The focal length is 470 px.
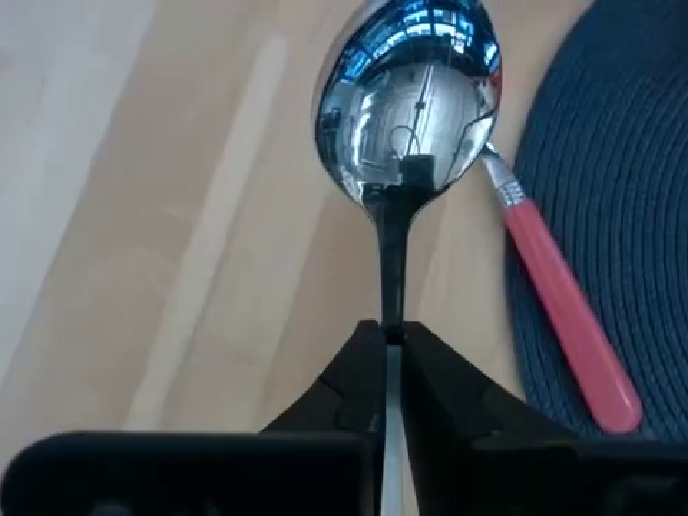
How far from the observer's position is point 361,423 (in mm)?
60

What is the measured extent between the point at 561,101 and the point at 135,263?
191 mm

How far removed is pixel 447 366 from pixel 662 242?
16.7 centimetres

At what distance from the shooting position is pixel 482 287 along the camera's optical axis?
0.616 ft

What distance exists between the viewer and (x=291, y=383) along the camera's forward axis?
0.176 m

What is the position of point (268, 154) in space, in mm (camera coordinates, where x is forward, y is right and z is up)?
(190, -31, 42)

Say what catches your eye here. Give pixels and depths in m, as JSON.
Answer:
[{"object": "polished steel spoon", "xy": [410, 93], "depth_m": 0.100}, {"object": "red-handled utensil", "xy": [562, 310], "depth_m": 0.180}]

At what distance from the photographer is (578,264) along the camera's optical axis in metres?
0.190

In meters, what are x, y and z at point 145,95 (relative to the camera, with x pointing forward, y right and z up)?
(0.190, -0.082, 0.067)

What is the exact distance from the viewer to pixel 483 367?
0.183 metres

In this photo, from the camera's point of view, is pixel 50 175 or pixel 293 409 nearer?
pixel 293 409

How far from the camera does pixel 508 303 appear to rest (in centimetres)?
18.8

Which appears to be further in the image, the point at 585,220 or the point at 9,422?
the point at 585,220

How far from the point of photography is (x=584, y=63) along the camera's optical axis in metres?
0.206

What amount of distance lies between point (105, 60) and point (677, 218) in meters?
0.250

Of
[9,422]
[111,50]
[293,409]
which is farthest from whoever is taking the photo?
[111,50]

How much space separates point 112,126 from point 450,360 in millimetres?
170

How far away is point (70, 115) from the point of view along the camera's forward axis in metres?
0.186
